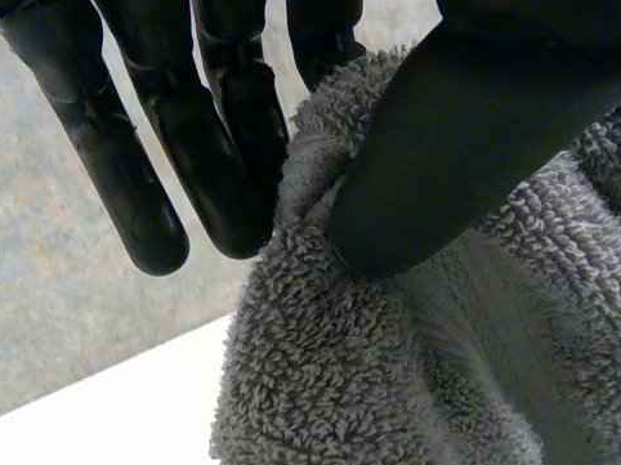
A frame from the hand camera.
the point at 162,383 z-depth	54.7 cm
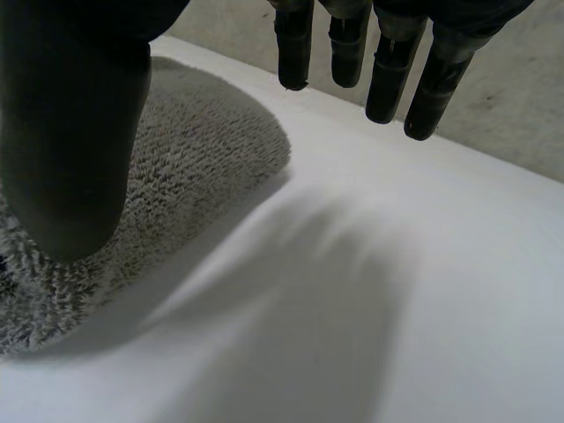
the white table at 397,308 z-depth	25.9 cm
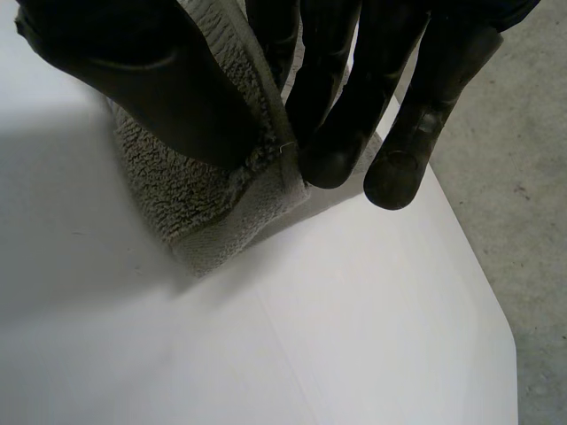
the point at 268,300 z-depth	18.0 cm
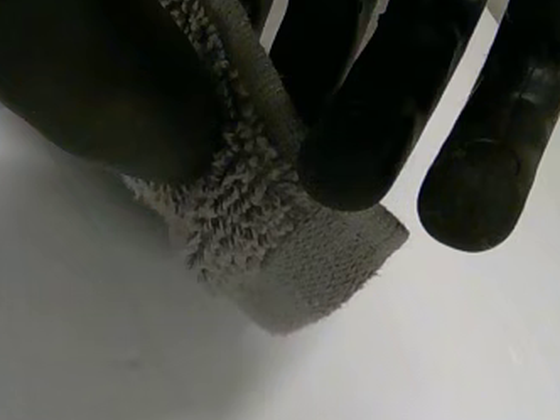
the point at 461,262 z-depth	33.1 cm
